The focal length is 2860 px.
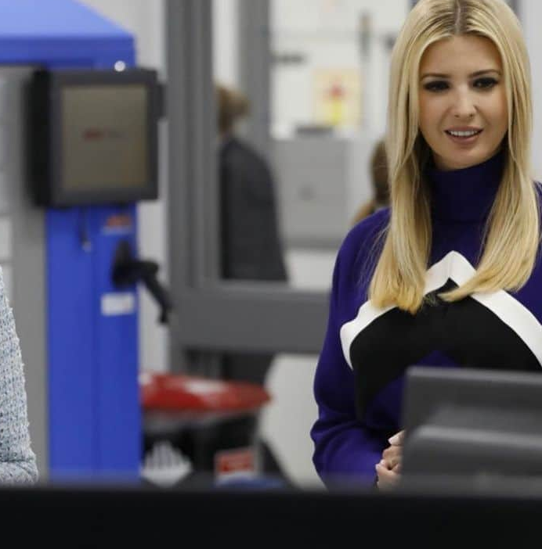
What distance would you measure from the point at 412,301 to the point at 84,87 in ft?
12.5

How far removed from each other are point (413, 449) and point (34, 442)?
5.28 metres

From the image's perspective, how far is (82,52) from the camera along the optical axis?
7.39m

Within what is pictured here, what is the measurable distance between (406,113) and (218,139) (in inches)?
256

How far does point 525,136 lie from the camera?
3.74 m

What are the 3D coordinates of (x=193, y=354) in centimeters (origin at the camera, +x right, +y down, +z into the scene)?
(-28, 29, 1033)

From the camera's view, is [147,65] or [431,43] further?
[147,65]

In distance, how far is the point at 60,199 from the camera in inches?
287

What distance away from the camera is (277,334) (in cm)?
1000

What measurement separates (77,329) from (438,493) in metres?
5.76

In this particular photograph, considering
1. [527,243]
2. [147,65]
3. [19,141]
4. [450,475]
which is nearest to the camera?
[450,475]

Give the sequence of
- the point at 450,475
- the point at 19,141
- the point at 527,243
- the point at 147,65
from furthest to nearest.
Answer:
the point at 147,65 → the point at 19,141 → the point at 527,243 → the point at 450,475

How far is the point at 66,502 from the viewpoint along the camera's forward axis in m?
1.85

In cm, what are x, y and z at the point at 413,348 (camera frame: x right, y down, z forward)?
(18, 9, 364)

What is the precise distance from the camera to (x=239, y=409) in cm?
909

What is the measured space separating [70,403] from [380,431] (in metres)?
3.79

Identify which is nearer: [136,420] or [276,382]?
[136,420]

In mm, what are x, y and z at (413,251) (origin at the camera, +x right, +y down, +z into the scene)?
(184, -30, 3707)

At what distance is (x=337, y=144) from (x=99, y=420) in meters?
2.75

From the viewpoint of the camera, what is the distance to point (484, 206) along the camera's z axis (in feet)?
12.3

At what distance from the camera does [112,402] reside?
7.69 m

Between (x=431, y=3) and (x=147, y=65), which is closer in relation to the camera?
(x=431, y=3)

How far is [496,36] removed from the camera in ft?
12.1
